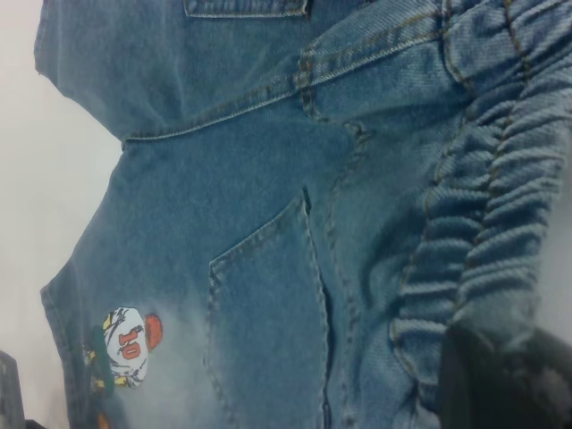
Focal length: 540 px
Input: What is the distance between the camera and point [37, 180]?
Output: Roughly 594 mm from the viewpoint.
